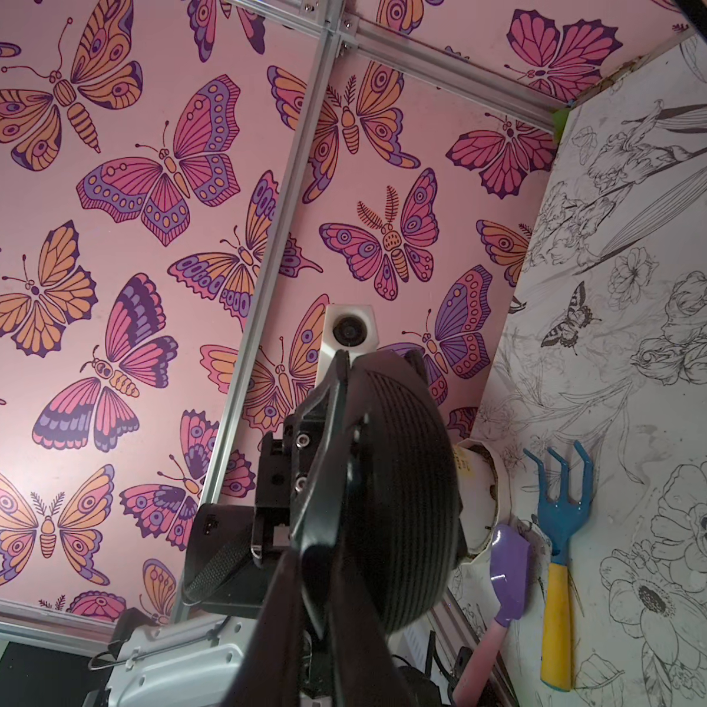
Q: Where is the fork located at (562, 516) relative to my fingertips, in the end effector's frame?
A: 264mm right, 256mm down, 246mm forward.
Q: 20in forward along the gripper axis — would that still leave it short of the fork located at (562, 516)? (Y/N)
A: N.
